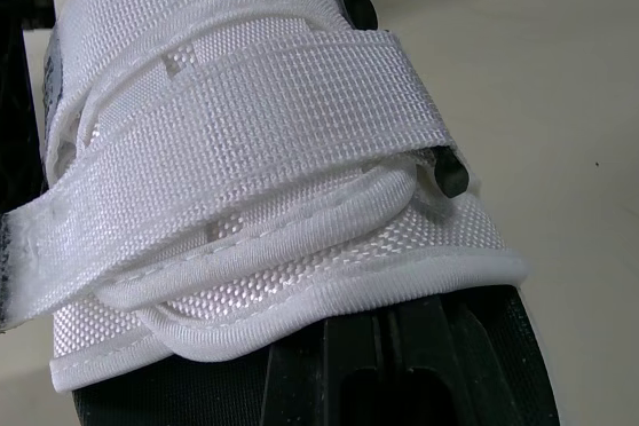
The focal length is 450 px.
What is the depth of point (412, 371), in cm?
5.9
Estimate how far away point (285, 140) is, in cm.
7.0
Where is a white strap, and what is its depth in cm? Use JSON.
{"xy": [282, 111], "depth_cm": 7.4}
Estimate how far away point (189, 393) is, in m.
0.084
